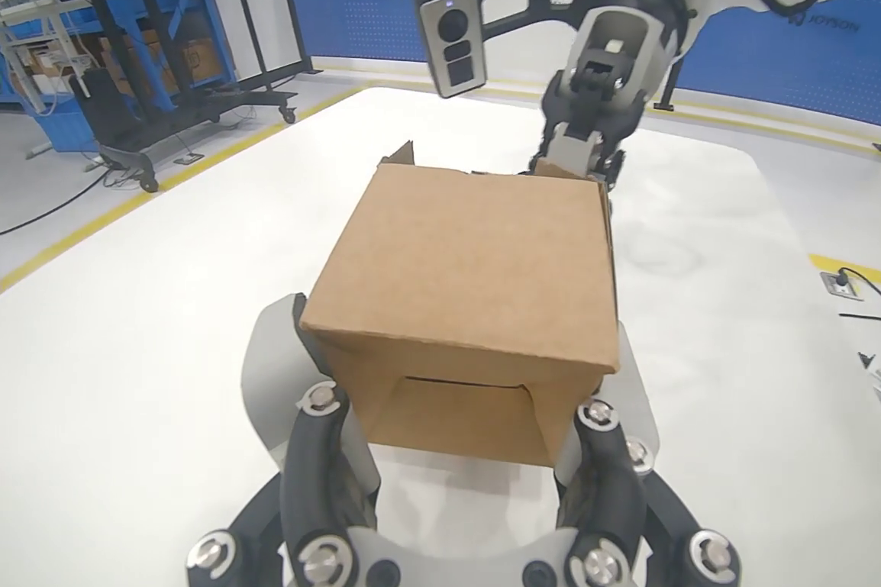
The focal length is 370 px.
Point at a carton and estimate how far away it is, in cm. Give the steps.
Position in the image: (466, 270)
Endpoints: (307, 298), (618, 328)
Apparent span = sqrt((618 - 307)**2 + (328 - 298)**2) = 312 px
Actual span ~ 8.2 cm
Distance from the camera = focal length * actual span / apparent span = 370 * 8.2 / 312 = 9.7 cm
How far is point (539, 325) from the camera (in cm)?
9.4
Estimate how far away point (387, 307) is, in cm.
9.4
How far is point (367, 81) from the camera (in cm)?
295.7
